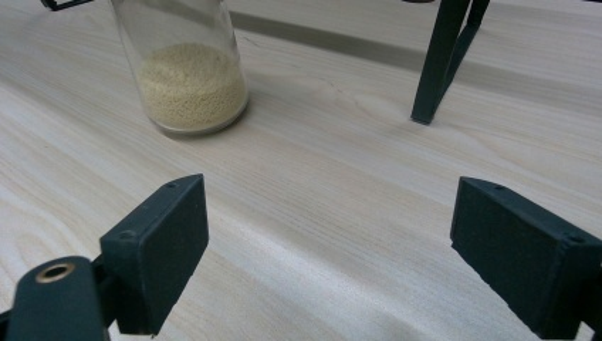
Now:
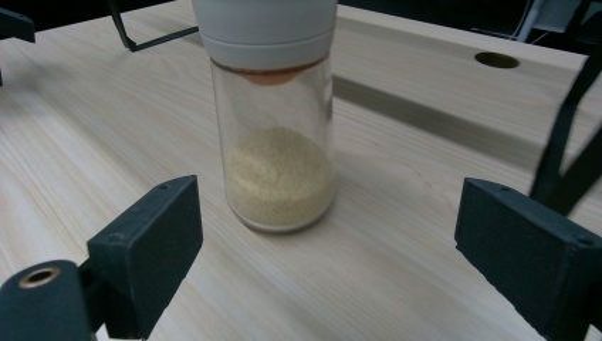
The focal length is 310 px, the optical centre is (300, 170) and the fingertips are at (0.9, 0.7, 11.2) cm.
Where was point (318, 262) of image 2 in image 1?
[234, 153]
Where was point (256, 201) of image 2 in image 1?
[164, 98]
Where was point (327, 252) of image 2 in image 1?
[242, 147]
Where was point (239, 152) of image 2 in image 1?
[149, 63]
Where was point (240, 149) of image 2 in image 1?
[150, 60]
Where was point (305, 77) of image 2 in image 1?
out of view
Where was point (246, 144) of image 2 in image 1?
[156, 55]
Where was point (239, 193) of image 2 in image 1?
[149, 95]
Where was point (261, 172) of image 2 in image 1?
[170, 75]
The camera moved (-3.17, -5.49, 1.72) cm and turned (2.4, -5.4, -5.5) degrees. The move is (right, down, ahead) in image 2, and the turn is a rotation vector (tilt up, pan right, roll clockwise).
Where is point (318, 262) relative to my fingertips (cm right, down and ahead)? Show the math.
Same point in image 1: (234, 153)
Lens distortion: small
With the camera's turn undone = (234, 153) rotated by (-2.4, 5.4, 5.5) degrees = (265, 161)
Shift in y = 161 - 262 = -101 px
Pixels from centre = 161 - 170 = -9 px
Depth = (focal length * move down - pixels from centre * move ahead) / shift = (310 * (-5.49) - (-9) * 1.72) / (-101) = (-1701.9 - (-15.48)) / (-101) = -1686.42 / (-101) = 16.7 cm
Right of the camera = (x - centre x) * depth / focal length = (318 - 300) * 16.7 / 310 = 1.0 cm
Down from the camera = (y - centre y) * depth / focal length = (262 - 170) * 16.7 / 310 = 5.0 cm
From the fingertips = (right, down, depth) - fingertips = (1.0, 5.0, 16.7) - (0.9, 0.7, 11.2) = (0.1, 4.3, 5.5) cm
Would the fingertips close on that exact spot? no
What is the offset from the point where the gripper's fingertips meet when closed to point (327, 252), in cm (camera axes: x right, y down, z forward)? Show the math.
Same point in image 1: (242, 147)
Lens distortion: small
With the camera's turn undone = (242, 147) rotated by (-2.4, 5.4, 5.5) degrees = (274, 156)
Shift in y = 156 - 252 = -96 px
Pixels from centre = 156 - 170 = -14 px
Depth = (focal length * move down - pixels from centre * move ahead) / shift = (310 * (-5.49) - (-14) * 1.72) / (-96) = (-1701.9 - (-24.08)) / (-96) = -1677.82 / (-96) = 17.5 cm
Right of the camera = (x - centre x) * depth / focal length = (327 - 300) * 17.5 / 310 = 1.5 cm
Down from the camera = (y - centre y) * depth / focal length = (252 - 170) * 17.5 / 310 = 4.6 cm
From the fingertips = (right, down, depth) - fingertips = (1.5, 4.6, 17.5) - (0.9, 0.7, 11.2) = (0.6, 3.9, 6.3) cm
Would the fingertips close on that exact spot? no
